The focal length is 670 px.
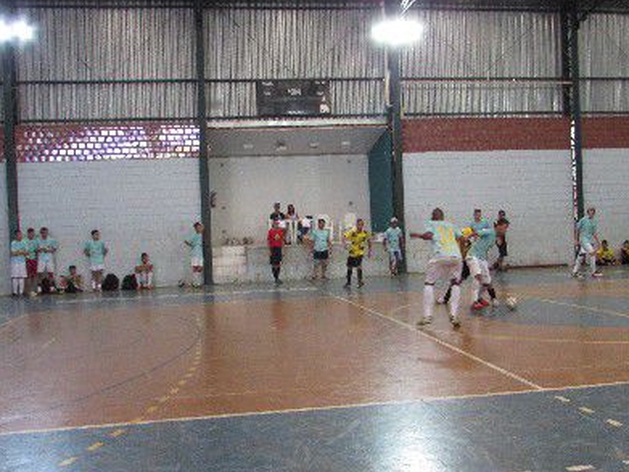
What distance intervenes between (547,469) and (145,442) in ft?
9.39

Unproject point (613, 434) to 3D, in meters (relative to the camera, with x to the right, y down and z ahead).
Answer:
(2.16, 1.43, 4.84)

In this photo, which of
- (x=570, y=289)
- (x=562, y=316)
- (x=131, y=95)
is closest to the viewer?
(x=562, y=316)

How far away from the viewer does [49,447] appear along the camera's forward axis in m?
5.00

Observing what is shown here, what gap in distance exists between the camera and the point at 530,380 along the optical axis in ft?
21.8

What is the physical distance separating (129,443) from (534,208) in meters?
23.4

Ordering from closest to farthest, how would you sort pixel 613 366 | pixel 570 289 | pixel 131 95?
pixel 613 366 → pixel 570 289 → pixel 131 95

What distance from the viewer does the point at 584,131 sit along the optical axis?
26.1m

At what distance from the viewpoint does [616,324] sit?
10.3m

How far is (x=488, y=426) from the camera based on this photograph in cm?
511

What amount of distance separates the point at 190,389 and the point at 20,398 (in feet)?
5.60

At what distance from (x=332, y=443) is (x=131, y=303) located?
13514mm

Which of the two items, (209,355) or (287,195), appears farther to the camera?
(287,195)

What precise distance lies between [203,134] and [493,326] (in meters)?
15.7

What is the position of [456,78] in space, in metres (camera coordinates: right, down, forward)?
(5.39, -6.01, 25.50)

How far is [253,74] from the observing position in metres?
24.5

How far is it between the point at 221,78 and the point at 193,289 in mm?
7809

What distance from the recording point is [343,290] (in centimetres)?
1863

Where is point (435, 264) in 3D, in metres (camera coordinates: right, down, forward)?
(1.96, 0.47, 10.86)

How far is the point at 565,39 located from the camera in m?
26.1

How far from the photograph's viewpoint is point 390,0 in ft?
80.9

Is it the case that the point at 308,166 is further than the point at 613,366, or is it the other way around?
the point at 308,166

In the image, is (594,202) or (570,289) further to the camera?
(594,202)
